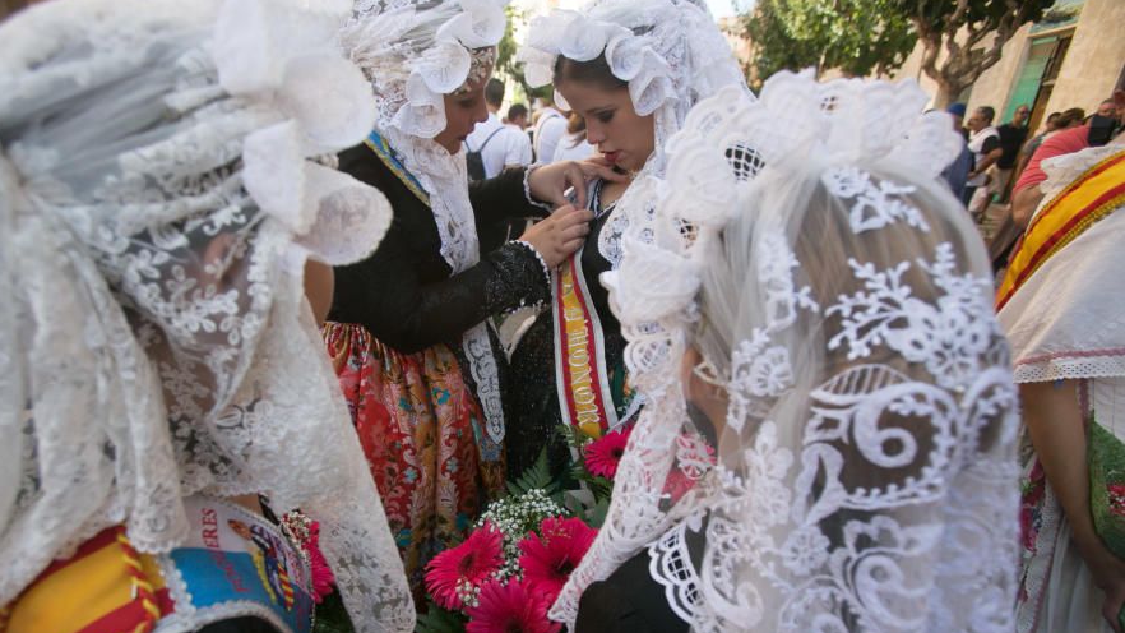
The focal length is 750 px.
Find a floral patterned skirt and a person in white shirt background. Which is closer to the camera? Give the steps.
Floral patterned skirt: at (415, 439), depth ≈ 142.7 cm
Person in white shirt background: at (499, 135), depth ≈ 348.8 cm
Compare the depths: 142.7 < 348.8
Answer: floral patterned skirt
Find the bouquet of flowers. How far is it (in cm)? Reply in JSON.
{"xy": [512, 587], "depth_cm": 103.6}
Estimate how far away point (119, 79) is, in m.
0.684
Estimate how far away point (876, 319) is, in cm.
69.0
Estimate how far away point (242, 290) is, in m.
0.727
